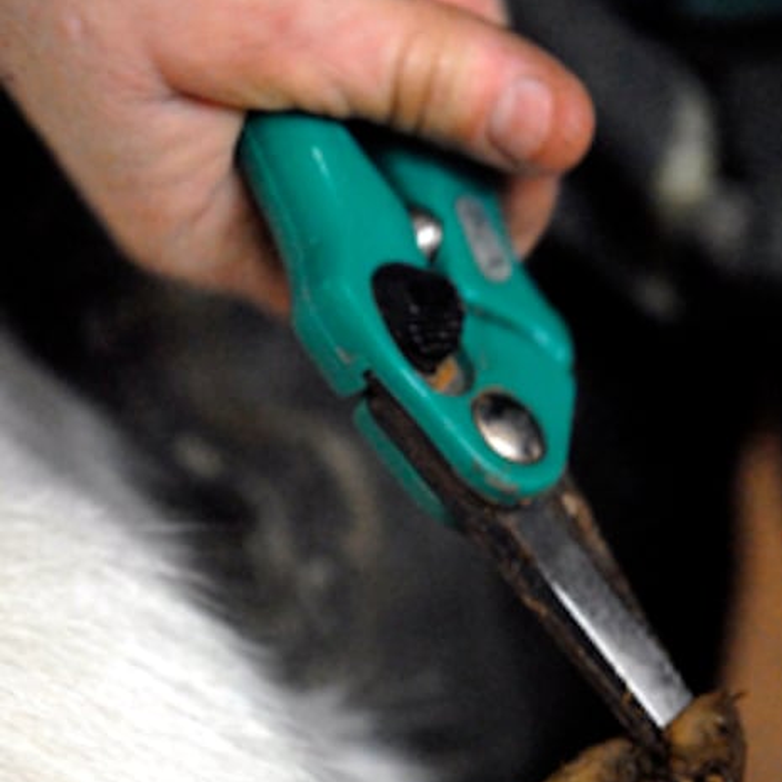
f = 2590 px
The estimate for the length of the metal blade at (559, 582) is 2.6 inches.
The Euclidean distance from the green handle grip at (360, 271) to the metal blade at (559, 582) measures 2.2 inches.
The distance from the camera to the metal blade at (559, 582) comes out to 14.9 inches.
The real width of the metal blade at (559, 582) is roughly 0.6 inches.
